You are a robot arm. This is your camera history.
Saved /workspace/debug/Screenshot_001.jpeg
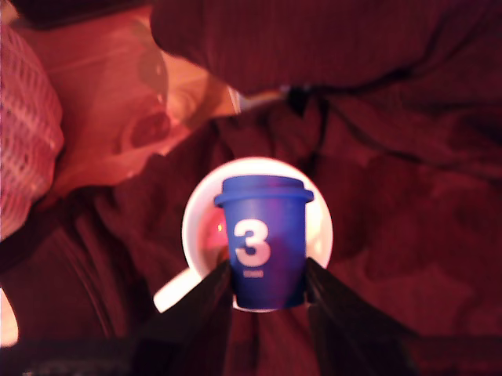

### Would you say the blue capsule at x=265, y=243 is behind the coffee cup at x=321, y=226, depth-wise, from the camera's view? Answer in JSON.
{"answer": false}

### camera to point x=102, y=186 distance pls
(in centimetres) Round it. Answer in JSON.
{"answer_cm": 27}

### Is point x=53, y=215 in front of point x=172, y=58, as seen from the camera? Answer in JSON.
{"answer": true}

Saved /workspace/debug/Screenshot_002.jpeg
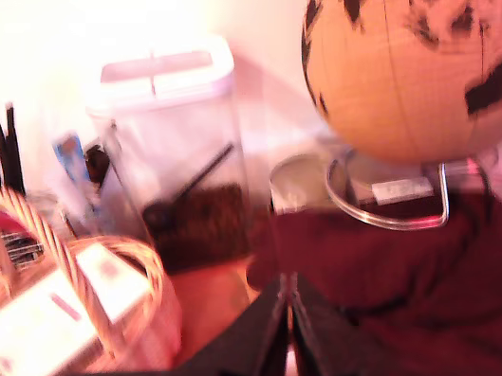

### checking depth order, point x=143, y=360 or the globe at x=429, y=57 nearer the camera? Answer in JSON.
{"answer": "globe at x=429, y=57"}

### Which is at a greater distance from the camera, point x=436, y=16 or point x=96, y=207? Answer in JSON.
{"answer": "point x=96, y=207"}

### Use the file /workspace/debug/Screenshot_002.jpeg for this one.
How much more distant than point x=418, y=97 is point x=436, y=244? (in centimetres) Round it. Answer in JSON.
{"answer_cm": 10}

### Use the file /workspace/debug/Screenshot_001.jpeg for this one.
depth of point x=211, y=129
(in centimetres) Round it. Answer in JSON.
{"answer_cm": 28}

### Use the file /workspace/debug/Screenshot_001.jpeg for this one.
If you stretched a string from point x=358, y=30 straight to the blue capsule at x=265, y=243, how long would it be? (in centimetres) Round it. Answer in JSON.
{"answer_cm": 15}

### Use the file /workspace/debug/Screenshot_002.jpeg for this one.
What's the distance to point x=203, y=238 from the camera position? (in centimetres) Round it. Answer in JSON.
{"answer_cm": 57}

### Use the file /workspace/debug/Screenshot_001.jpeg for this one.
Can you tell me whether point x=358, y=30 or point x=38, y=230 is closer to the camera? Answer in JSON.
{"answer": "point x=358, y=30"}

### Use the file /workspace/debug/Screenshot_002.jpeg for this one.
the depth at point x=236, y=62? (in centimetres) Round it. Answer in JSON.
{"answer_cm": 55}

